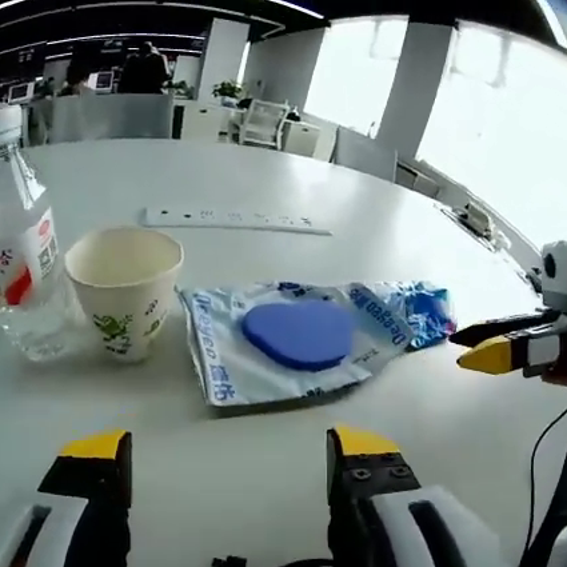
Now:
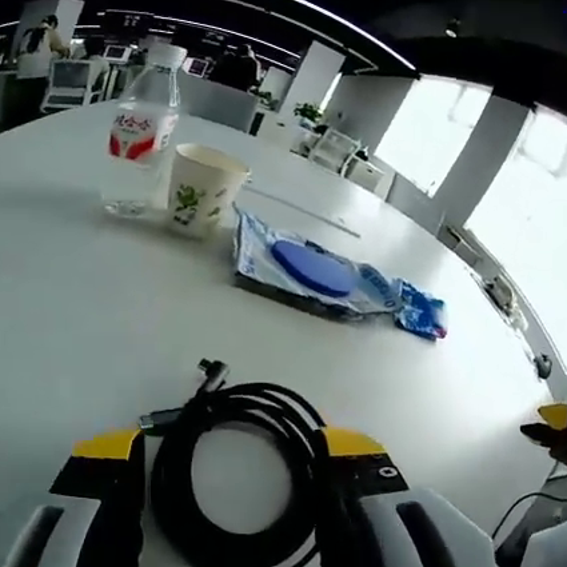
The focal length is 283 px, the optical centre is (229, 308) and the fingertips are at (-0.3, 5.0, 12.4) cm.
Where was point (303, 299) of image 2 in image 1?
[302, 398]
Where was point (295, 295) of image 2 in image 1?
[291, 399]
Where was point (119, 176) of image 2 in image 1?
[18, 318]
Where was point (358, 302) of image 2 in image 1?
[364, 356]
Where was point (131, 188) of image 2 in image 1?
[39, 323]
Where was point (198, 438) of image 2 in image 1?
out of view
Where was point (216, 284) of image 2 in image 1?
[188, 423]
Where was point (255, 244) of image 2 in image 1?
[220, 337]
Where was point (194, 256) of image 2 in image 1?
[145, 389]
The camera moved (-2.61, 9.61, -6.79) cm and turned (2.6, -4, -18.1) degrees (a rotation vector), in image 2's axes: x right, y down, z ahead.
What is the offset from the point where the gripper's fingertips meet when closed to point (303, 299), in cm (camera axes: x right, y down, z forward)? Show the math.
Same point in image 1: (302, 398)
Lens distortion: small
Corrected for the turn = (302, 398) rotated by (-2.6, 4, 18.1) degrees = (290, 436)
Parallax in y = 436 - 299 = 137 px
Pixels from centre = 436 - 308 = 128 px
Depth = (focal length · move down - pixels from centre · move ahead) / parallax = (283 · 9.61 - 128 · (-6.79)) / 137 = (2719.63 - (-869.12)) / 137 = 3588.75 / 137 = 26.2 cm
Right of the camera ≈ 7.0 cm
Down from the camera ≈ -0.9 cm
Offset = (right, down, depth) - fingertips = (7.0, -0.9, 26.2) - (-0.3, 5.0, 12.4) = (7.3, -5.9, 13.8) cm
Between the fingers? no
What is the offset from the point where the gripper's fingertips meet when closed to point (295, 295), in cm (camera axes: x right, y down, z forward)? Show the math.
Same point in image 1: (291, 399)
Lens distortion: small
Corrected for the turn = (291, 399) rotated by (-2.6, 4, 18.1) degrees = (278, 433)
Parallax in y = 433 - 295 = 138 px
Pixels from centre = 433 - 308 = 125 px
Depth = (focal length · move down - pixels from centre · move ahead) / parallax = (283 · 9.61 - 125 · (-6.79)) / 138 = (2719.63 - (-848.75)) / 138 = 3568.38 / 138 = 25.9 cm
Right of the camera ≈ 6.2 cm
Down from the camera ≈ -1.3 cm
Offset = (right, down, depth) - fingertips = (6.2, -1.3, 25.9) - (-0.3, 5.0, 12.4) = (6.5, -6.3, 13.5) cm
Between the fingers? no
